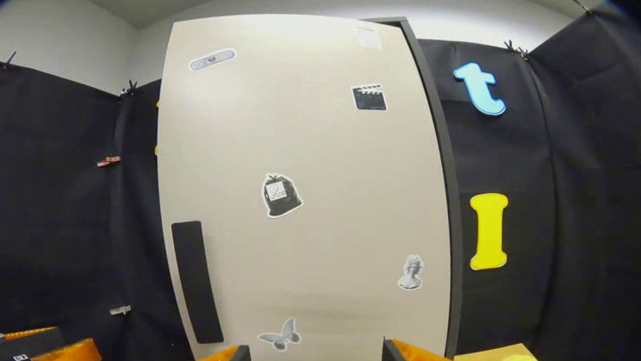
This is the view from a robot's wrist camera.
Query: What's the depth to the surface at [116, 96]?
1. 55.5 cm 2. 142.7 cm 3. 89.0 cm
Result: 3
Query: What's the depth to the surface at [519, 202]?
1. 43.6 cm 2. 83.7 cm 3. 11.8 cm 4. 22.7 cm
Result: 2
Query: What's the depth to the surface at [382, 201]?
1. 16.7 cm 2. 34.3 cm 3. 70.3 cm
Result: 2
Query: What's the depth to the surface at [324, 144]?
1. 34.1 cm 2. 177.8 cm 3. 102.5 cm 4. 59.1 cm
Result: 1
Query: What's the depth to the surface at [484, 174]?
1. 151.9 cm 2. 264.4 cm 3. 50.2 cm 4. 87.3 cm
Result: 4
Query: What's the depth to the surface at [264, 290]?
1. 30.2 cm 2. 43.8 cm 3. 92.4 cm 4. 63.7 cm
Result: 1
